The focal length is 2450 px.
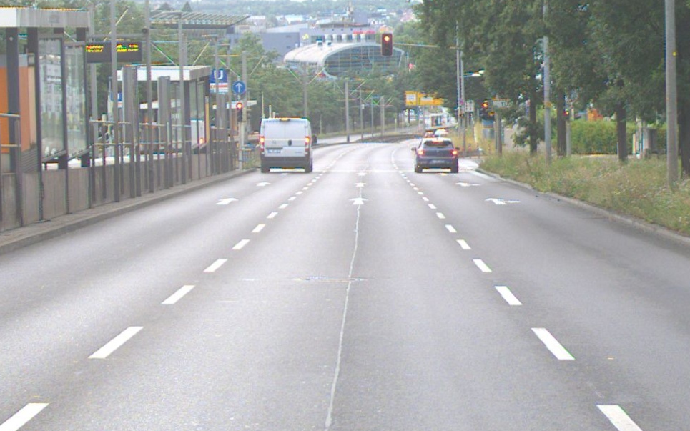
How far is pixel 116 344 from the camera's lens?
18637 millimetres

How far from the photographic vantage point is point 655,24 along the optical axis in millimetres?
47479

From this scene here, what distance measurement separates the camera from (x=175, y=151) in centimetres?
6199

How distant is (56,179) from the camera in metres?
40.8

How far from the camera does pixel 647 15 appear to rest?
4705 centimetres

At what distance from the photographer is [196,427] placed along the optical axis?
13.4 m

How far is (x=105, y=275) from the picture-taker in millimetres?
27624

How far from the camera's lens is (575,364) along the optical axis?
56.1 feet

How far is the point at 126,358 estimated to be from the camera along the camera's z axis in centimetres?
1744

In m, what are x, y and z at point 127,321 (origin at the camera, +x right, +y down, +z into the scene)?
(-1.86, 0.90, 20.98)

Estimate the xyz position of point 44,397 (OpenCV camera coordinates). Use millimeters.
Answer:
(-1803, 1083, 14759)
